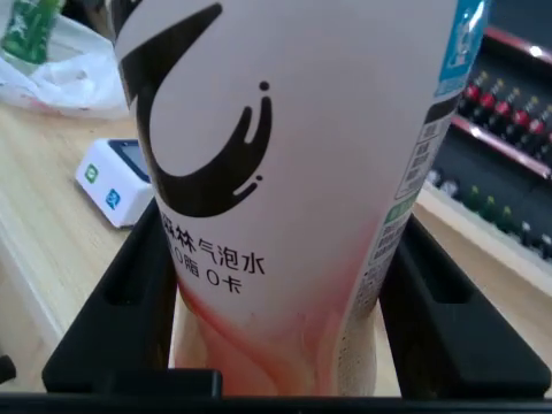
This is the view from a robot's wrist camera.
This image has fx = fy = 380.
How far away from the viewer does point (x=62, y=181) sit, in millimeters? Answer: The camera is 397 millimeters from point (x=62, y=181).
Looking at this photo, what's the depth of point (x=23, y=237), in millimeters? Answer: Roughly 305 millimeters.
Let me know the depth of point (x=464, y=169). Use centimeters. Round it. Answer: Looks like 194 centimeters.
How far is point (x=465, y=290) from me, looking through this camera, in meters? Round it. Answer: I'd estimate 0.09 meters.
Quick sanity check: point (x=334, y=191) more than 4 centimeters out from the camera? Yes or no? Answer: Yes.
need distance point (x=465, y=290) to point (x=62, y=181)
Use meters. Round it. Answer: Roughly 0.42 meters.
